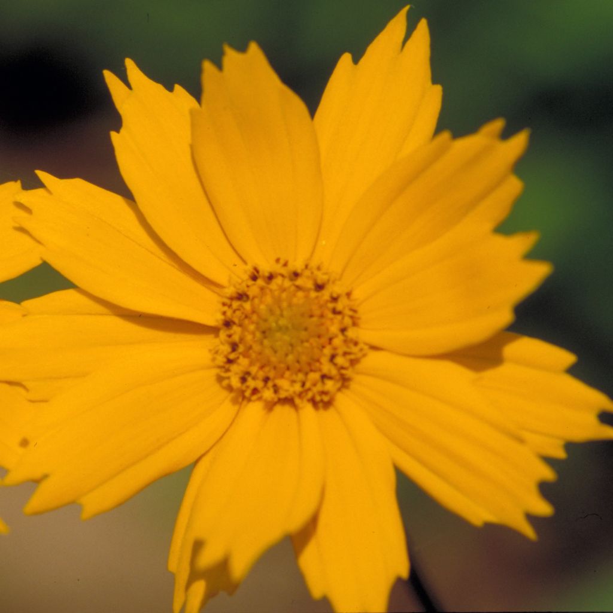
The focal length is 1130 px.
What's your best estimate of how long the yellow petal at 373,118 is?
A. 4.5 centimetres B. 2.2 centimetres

B

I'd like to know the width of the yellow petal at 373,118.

1.0 centimetres.

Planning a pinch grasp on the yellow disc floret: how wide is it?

1.2 centimetres.

